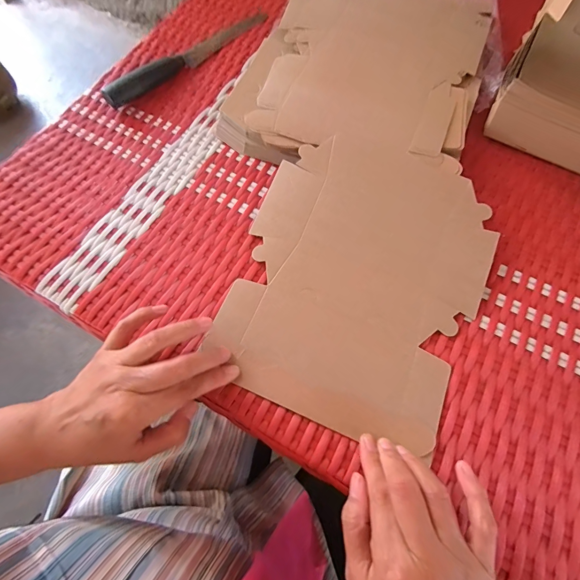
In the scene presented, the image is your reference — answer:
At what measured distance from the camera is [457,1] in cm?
43.6

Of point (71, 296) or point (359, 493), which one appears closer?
point (359, 493)

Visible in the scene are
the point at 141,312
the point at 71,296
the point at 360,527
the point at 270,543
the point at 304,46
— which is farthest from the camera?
the point at 304,46

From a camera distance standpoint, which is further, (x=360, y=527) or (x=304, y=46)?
(x=304, y=46)

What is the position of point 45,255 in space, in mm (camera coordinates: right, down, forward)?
(-231, -33, 320)

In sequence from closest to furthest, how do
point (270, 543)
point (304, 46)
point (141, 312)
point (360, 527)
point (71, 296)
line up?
1. point (360, 527)
2. point (141, 312)
3. point (71, 296)
4. point (270, 543)
5. point (304, 46)

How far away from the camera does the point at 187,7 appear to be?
0.464 metres

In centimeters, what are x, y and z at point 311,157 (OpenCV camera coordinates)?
(2.1, -13.5, 34.9)

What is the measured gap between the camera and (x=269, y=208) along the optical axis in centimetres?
34.4

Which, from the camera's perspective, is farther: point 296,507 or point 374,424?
point 296,507

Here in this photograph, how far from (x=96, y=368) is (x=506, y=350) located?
0.333 metres

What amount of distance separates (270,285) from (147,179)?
0.590 feet

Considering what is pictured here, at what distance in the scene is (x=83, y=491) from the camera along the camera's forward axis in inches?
16.65

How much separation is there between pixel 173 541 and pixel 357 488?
146 millimetres

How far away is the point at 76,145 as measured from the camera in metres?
0.372

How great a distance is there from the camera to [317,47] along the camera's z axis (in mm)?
396

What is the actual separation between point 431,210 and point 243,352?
0.217m

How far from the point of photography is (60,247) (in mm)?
325

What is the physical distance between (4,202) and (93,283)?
137 mm

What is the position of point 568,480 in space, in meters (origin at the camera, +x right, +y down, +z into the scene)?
(0.201, 0.137, 0.274)

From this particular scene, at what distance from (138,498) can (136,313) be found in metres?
0.241

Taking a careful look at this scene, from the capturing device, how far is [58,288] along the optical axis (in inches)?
12.30

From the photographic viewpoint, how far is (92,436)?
24.9 cm
